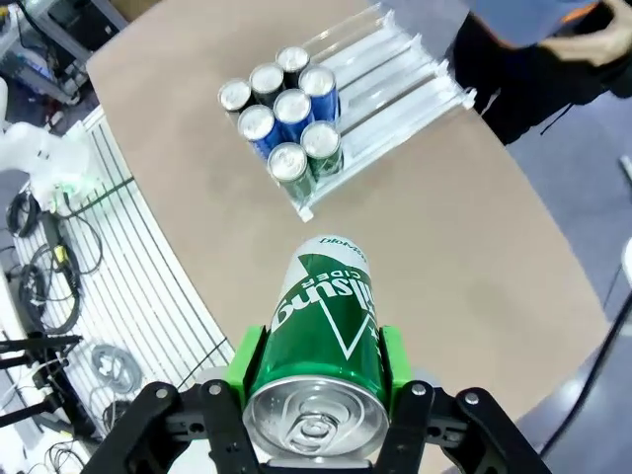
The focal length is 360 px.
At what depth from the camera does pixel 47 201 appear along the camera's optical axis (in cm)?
73.9

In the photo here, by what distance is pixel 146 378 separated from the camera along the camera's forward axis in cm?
73.4

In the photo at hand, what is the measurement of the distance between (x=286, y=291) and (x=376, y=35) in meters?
0.63

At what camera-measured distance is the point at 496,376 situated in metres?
0.53

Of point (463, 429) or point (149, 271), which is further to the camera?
point (149, 271)

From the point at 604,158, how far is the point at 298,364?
6.808 ft

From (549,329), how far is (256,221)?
0.55 meters

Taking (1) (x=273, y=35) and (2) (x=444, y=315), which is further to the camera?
(1) (x=273, y=35)

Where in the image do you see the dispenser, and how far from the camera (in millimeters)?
(395, 74), 587 millimeters

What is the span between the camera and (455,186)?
0.56m

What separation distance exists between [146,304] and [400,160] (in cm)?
62.2

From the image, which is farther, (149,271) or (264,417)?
(149,271)

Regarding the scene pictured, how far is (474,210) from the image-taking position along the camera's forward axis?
21.84 inches

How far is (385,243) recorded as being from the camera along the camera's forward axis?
568mm

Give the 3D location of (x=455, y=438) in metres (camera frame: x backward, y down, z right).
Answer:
(-0.094, 0.060, 0.044)

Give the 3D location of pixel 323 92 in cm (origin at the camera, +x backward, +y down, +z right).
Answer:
(-45.8, -21.3, 1.3)

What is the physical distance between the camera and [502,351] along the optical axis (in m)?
0.53

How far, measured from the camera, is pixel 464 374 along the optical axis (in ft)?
1.75
